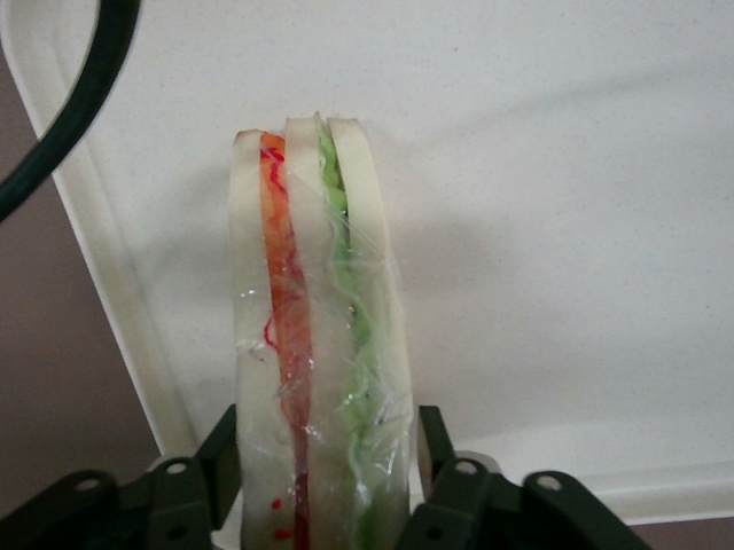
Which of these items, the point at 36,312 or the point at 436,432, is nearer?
the point at 436,432

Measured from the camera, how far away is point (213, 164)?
0.564 ft

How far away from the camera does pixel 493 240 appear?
17.5 centimetres

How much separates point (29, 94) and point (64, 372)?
12.4cm

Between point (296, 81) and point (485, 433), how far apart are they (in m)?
0.167

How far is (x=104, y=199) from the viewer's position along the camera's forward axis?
0.585 ft

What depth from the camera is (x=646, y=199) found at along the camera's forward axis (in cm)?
16.6

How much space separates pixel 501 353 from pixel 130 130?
0.570 ft

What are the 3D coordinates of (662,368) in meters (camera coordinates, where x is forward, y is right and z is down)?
(0.186, 0.123, 0.037)

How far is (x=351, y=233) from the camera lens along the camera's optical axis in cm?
12.8

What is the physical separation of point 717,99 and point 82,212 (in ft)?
0.795

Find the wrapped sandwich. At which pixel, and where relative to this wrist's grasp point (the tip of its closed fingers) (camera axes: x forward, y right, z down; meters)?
[314, 343], offset (-0.040, -0.003, -0.035)

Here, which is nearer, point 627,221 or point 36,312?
point 627,221

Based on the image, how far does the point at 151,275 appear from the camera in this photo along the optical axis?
187 millimetres

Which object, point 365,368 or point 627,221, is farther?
point 627,221

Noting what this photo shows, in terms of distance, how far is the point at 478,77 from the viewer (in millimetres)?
158

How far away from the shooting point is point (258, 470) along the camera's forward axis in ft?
0.393

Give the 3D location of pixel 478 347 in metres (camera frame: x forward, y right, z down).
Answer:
(0.188, 0.046, 0.028)
